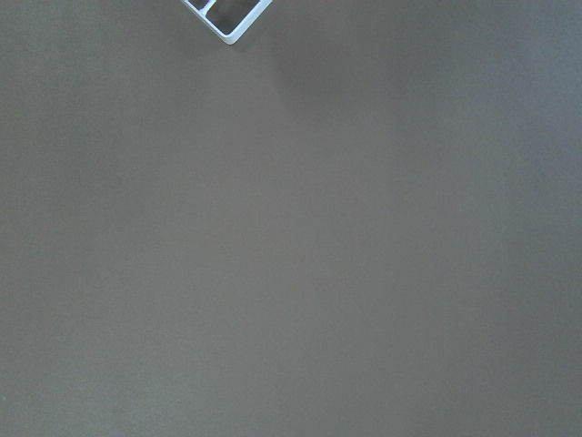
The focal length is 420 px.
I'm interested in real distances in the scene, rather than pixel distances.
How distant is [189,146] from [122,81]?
65mm

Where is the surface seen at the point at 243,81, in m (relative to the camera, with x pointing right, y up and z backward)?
(-0.034, 0.098, -0.298)

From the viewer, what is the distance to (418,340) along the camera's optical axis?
0.311 meters

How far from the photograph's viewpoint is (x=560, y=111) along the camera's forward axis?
0.299 meters

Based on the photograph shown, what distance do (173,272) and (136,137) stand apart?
0.328ft

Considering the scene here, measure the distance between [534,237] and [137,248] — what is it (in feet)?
0.941

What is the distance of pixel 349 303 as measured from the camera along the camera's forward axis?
1.014 ft

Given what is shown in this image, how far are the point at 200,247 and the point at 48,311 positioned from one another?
4.83 inches

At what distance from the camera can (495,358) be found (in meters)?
0.311

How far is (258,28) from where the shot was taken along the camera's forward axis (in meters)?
0.296

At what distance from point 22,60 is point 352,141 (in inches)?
9.49

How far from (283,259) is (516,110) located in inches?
7.73

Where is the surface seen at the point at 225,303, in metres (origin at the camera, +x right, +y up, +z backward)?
(-0.048, -0.060, -0.309)

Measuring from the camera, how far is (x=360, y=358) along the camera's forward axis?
1.023 feet

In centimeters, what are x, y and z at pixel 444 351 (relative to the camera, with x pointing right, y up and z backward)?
(11.2, -9.6, -31.1)

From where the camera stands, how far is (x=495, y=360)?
12.27 inches

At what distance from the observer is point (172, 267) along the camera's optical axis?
12.11 inches

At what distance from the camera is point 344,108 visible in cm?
29.9
